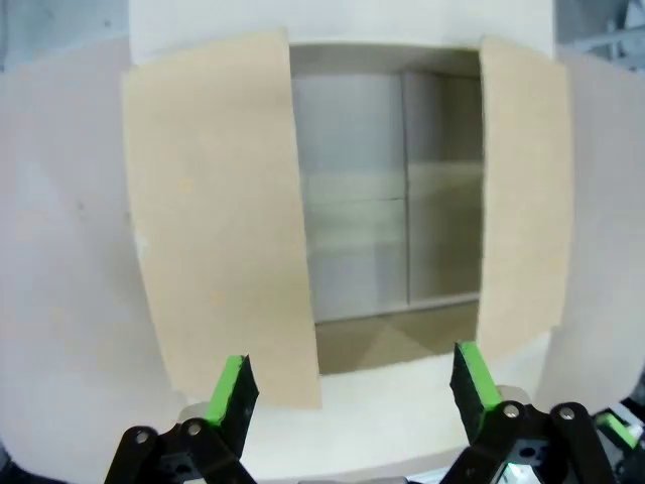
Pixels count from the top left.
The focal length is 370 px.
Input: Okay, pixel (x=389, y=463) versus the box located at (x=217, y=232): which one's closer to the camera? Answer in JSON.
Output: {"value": "box located at (x=217, y=232)"}
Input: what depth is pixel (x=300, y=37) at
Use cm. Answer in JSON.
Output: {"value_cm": 23.5}
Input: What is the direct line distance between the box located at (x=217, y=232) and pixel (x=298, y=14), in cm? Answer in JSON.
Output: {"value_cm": 16.7}
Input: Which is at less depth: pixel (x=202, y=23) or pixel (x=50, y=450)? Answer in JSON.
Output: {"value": "pixel (x=202, y=23)"}
